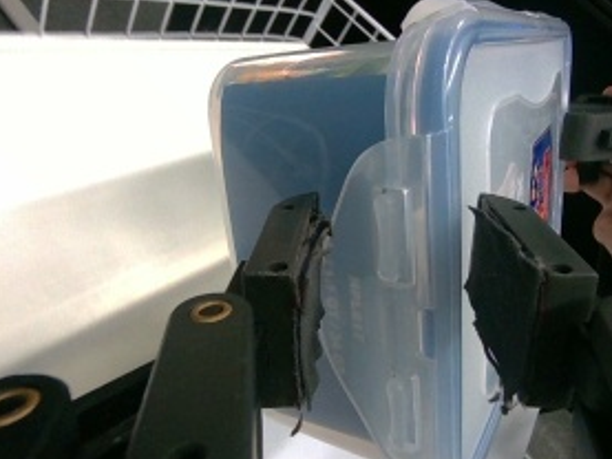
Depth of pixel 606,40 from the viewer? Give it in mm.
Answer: 945
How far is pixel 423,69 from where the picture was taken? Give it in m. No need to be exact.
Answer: 0.09
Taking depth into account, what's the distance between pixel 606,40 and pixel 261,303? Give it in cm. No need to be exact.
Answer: 116
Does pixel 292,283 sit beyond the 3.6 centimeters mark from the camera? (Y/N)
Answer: Y
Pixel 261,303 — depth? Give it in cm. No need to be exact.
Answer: 8
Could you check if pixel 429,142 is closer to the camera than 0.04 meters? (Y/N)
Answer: N
